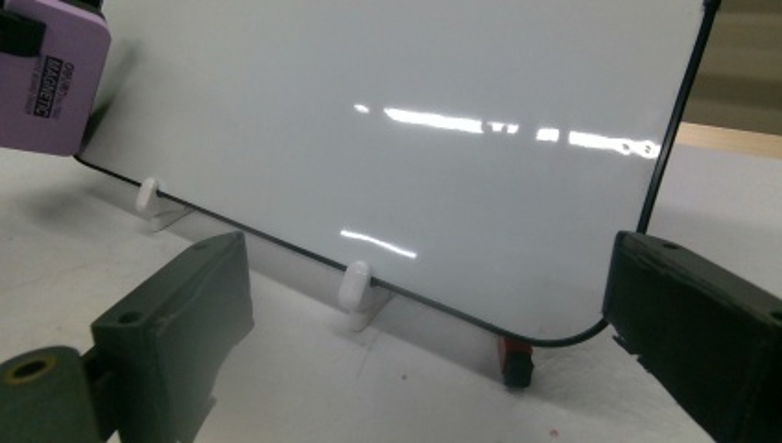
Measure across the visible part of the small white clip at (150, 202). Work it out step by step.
Actual span ≈ 2.7 cm
Opposite edges: (139, 193), (172, 220)
Span in the image = √((172 − 139)² + (220 − 193)²) = 43 px
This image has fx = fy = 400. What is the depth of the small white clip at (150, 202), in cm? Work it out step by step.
Distance from the camera = focal length × actual span ÷ span in the image = 400 × 2.7 ÷ 43 = 25.1 cm
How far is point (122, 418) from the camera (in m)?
0.062
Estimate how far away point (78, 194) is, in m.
0.315
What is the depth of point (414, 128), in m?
0.187
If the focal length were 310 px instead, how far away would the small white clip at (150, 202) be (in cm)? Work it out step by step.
Distance from the camera = focal length × actual span ÷ span in the image = 310 × 2.7 ÷ 43 = 19.5 cm
